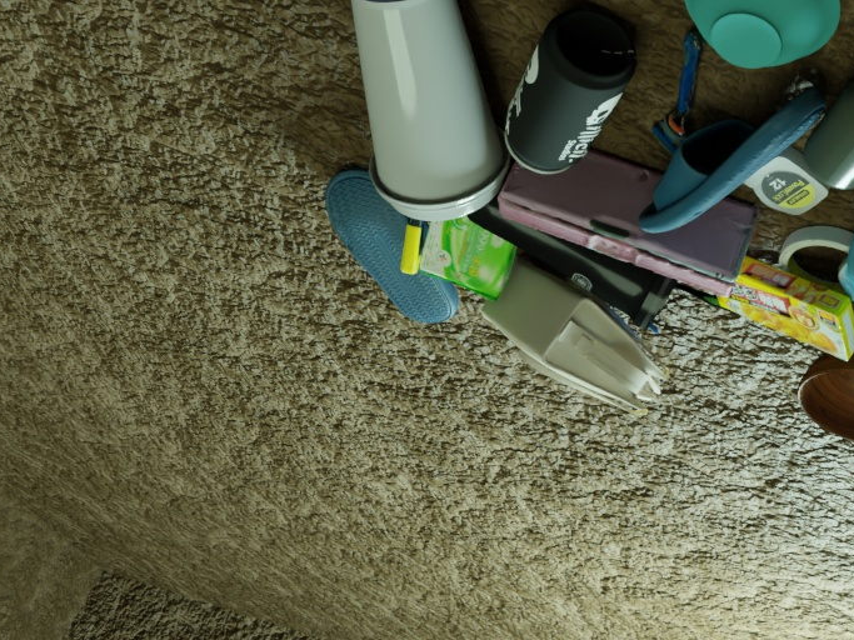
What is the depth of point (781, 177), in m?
1.005
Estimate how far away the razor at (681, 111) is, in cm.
96.9
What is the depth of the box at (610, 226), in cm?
106.1
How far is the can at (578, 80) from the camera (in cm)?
97.2
